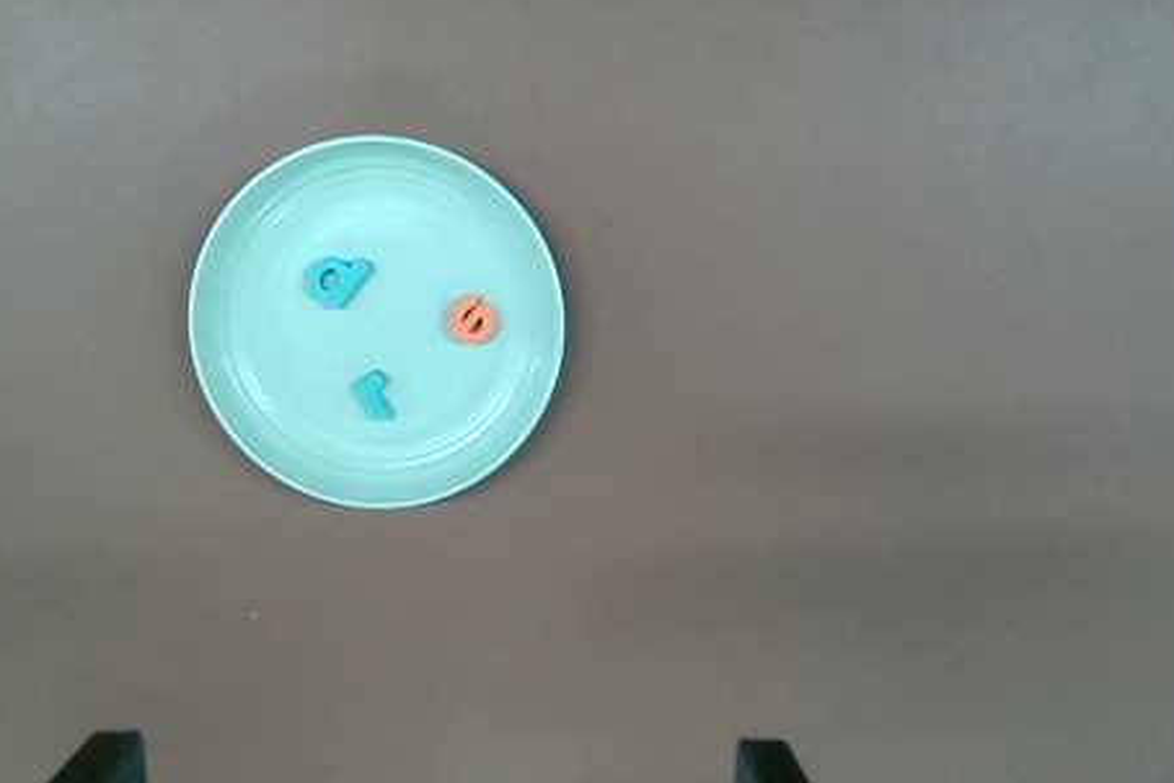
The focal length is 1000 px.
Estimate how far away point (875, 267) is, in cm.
54.9
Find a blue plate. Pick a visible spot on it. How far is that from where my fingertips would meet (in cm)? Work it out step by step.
Where the fingertips would meet: pixel (450, 760), depth ≈ 16.4 cm
Blue plate: pixel (358, 399), depth ≈ 55.5 cm
Forward = object depth − fingertip depth = 55.5 − 16.4 = 39.1 cm
Right of the fingertips ≈ -7.7 cm
Down from the fingertips ≈ -5.8 cm
Distance = √(forward² + right² + down²) = √(39.1² + (-7.7)² + (-5.8)²) = 40.3 cm
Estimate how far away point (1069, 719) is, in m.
0.601
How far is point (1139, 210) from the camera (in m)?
0.543
